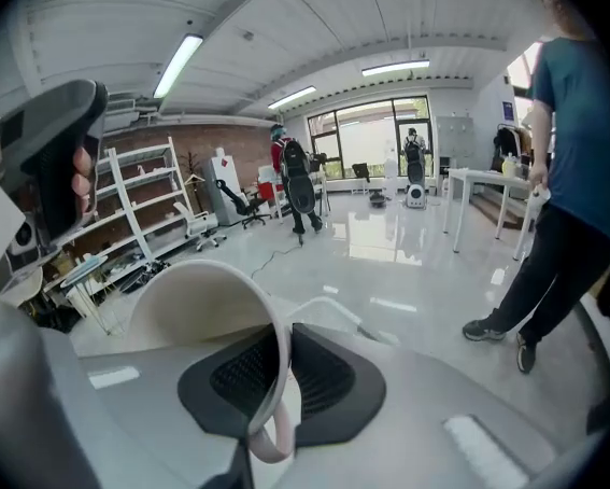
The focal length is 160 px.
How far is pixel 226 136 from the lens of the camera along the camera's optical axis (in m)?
3.405

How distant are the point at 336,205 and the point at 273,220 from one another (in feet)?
4.768

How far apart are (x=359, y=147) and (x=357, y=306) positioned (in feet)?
15.607

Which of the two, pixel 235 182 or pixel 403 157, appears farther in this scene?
pixel 403 157

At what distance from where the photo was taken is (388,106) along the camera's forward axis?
333.1cm

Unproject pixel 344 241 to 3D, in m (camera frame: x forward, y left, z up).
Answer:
(1.940, -0.479, 0.033)

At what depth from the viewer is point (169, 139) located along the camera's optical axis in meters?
1.900

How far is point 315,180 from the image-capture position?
2.579 metres

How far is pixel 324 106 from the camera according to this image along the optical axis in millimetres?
3891

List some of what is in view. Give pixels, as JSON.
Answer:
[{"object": "cream cup", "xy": [198, 311]}]

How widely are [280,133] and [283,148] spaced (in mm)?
356

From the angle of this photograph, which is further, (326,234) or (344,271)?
(326,234)

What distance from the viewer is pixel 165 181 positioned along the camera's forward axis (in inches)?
92.76

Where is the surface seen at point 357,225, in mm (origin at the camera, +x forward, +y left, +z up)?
(2326, -770, 274)

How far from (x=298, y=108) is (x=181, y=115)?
3.420 metres

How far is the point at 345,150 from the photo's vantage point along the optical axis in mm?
4508

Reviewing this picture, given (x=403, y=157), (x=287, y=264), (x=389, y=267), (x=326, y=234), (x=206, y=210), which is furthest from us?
(x=403, y=157)

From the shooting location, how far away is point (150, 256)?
6.370 ft
